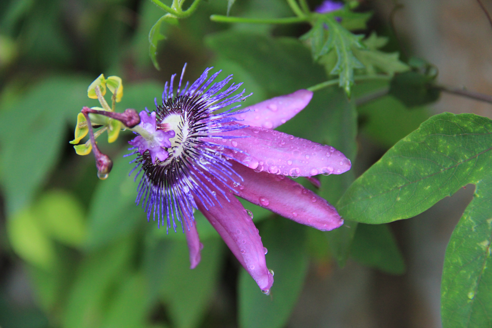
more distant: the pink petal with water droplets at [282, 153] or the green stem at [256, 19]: The green stem
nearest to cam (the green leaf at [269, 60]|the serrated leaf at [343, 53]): The serrated leaf
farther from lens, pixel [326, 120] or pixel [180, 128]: Pixel [326, 120]
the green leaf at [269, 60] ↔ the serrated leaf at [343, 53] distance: 1.5 in
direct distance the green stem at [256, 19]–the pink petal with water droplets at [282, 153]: 2.1 in
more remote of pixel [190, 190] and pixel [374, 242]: Pixel [374, 242]
